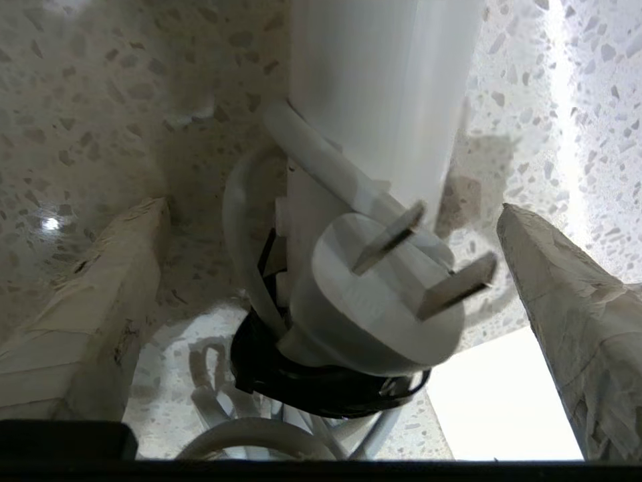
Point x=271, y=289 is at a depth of 4.9 inches.
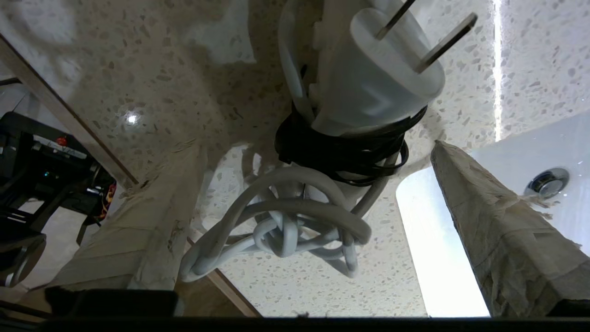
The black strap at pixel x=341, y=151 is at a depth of 4.6 inches.
